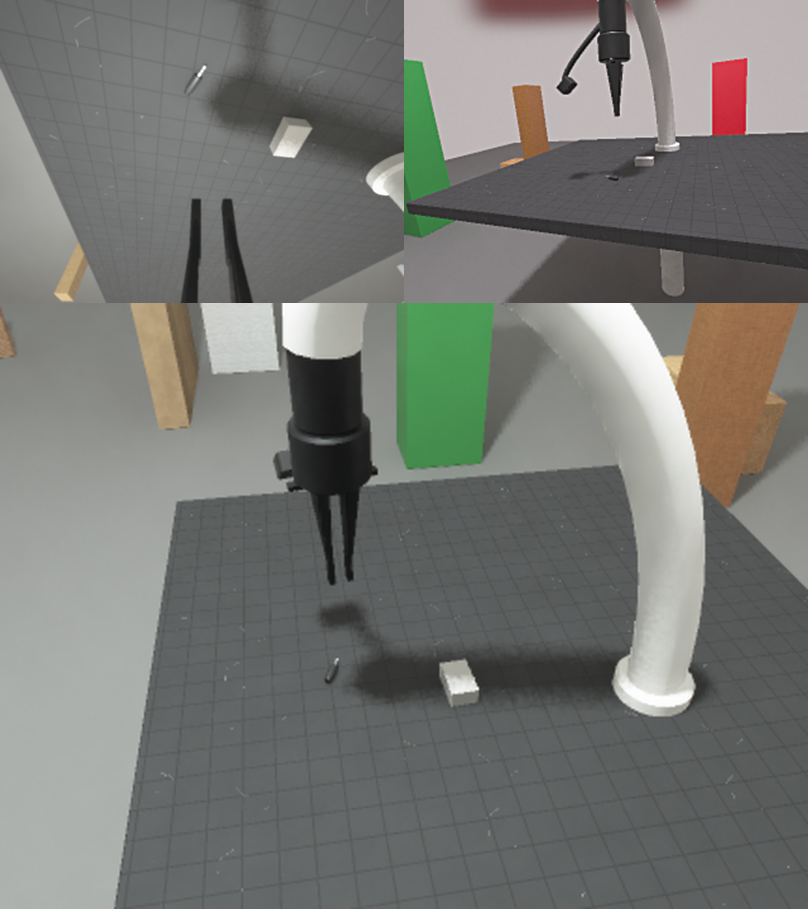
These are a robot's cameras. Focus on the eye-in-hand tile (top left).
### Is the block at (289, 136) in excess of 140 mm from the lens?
yep

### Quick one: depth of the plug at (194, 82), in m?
0.219

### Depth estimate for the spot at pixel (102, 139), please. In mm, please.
281

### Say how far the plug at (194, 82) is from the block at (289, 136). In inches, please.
5.7

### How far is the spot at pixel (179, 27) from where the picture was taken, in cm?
19.3

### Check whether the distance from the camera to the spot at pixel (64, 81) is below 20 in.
yep

